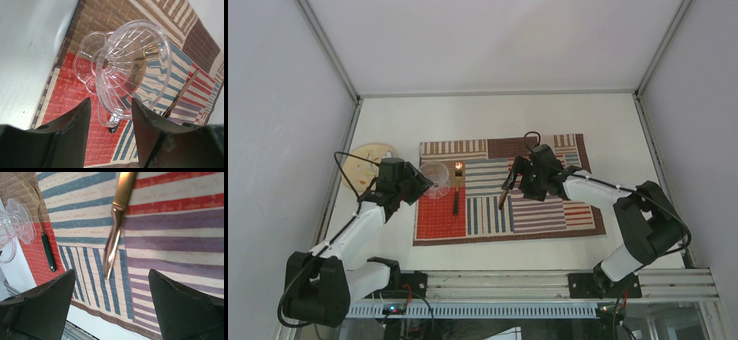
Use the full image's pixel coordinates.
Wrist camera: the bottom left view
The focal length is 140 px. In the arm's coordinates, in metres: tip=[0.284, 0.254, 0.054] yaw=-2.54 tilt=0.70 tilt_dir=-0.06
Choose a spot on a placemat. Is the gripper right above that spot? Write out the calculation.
Placemat: pixel (182, 242)
Where the gripper would land: (129, 256)
Offset right in the image: about 0.058 m
Offset up in the image: about 0.033 m
Image right, in the arm's axes = (cos(yaw), sin(yaw)) = (cos(-2.54), sin(-2.54)) = (-0.824, -0.566)
Image up, in the arm's axes = (-sin(yaw), cos(yaw)) = (0.566, -0.824)
Move = offset right * image right + offset up * image up = 0.058 * (-0.824, -0.566) + 0.033 * (0.566, -0.824) = (-0.029, -0.060) m
Target = tip + move = (0.284, 0.254) + (-0.029, -0.060) = (0.255, 0.194) m
Distance to move = sqrt((-0.029)^2 + (-0.060)^2) = 0.067 m
Lined up (within 0.02 m)? 0.067 >= 0.02, so no
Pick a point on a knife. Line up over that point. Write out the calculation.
Knife: pixel (115, 231)
Where the gripper would land: (129, 256)
Offset right in the image: about -0.021 m
Offset up in the image: about 0.030 m
Image right, in the arm's axes = (cos(yaw), sin(yaw)) = (cos(-2.54), sin(-2.54)) = (-0.824, -0.566)
Image up, in the arm's axes = (-sin(yaw), cos(yaw)) = (0.566, -0.824)
Move = offset right * image right + offset up * image up = -0.021 * (-0.824, -0.566) + 0.030 * (0.566, -0.824) = (0.034, -0.013) m
Target = tip + move = (0.284, 0.254) + (0.034, -0.013) = (0.318, 0.241) m
Distance to move = sqrt(0.034^2 + (-0.013)^2) = 0.036 m
Lined up to begin with (within 0.02 m)? 0.036 >= 0.02, so no
